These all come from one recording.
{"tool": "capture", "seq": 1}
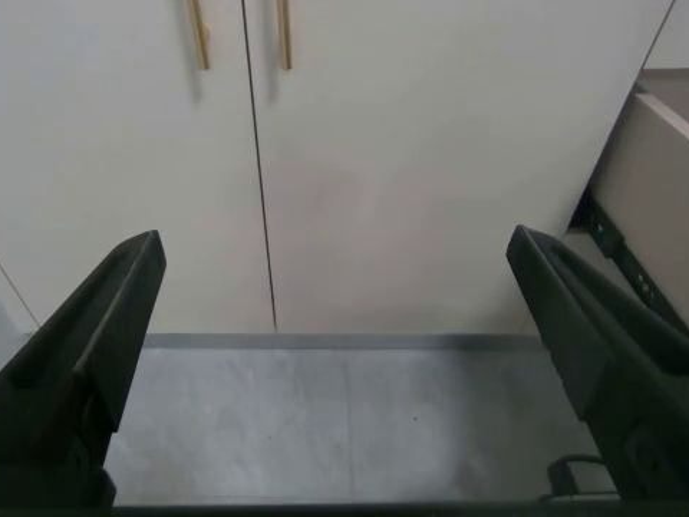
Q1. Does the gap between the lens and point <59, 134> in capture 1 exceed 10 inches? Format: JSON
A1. {"result": true}

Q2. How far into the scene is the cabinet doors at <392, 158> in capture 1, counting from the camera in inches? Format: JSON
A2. {"result_in": 22.8}

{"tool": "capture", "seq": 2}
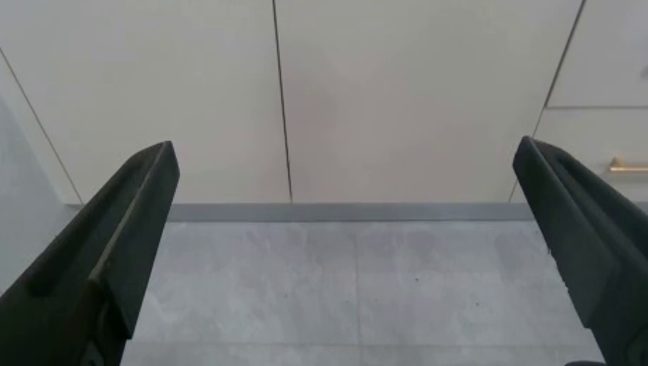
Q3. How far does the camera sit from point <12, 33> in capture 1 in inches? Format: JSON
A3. {"result_in": 17.3}

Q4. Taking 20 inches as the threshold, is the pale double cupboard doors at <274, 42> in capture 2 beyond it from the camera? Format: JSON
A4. {"result": true}

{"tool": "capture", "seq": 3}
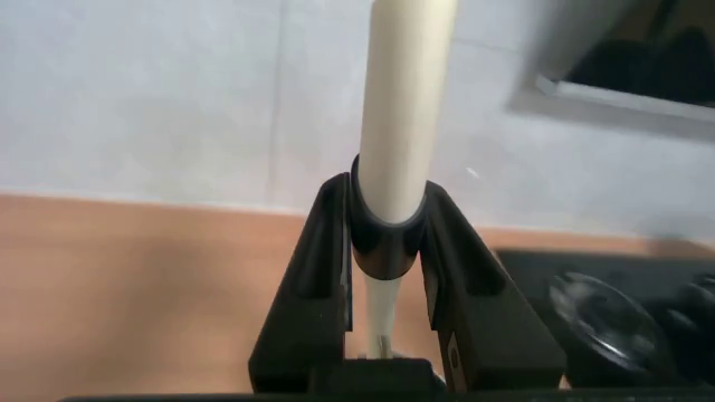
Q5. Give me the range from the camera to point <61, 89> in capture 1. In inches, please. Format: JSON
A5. {"result_in": 19.0}

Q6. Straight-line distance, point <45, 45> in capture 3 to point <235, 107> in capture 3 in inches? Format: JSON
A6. {"result_in": 11.1}

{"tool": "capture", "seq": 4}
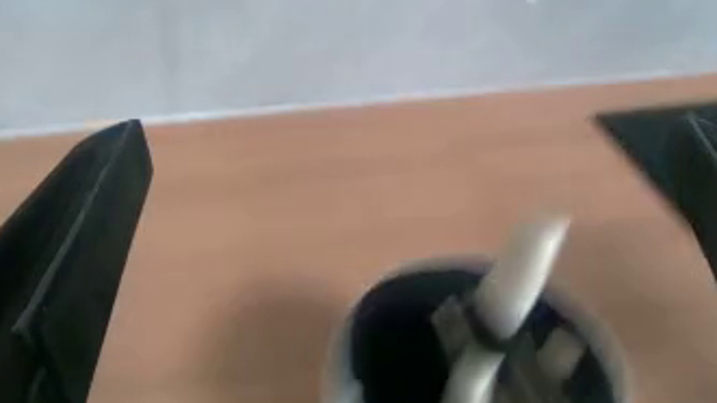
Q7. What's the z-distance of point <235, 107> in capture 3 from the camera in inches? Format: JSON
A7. {"result_in": 25.7}

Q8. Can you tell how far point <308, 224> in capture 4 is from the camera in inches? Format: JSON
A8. {"result_in": 28.4}

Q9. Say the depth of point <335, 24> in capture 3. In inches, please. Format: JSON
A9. {"result_in": 22.9}

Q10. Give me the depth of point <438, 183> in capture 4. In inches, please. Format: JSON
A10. {"result_in": 31.6}

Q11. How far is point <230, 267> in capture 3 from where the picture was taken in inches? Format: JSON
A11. {"result_in": 25.5}

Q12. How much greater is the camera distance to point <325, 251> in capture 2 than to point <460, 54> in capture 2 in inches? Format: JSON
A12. {"result_in": 10.8}

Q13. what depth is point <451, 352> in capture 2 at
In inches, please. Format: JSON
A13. {"result_in": 31.2}

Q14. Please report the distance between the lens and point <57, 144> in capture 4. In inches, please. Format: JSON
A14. {"result_in": 29.4}

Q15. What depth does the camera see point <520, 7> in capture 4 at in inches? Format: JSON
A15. {"result_in": 35.1}

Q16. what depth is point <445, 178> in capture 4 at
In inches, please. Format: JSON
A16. {"result_in": 31.9}

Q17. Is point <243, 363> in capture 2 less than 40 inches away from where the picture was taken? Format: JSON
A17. {"result": true}

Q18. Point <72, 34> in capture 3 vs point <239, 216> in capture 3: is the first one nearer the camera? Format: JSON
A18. {"result": true}

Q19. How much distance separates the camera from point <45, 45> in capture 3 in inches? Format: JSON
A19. {"result_in": 21.4}

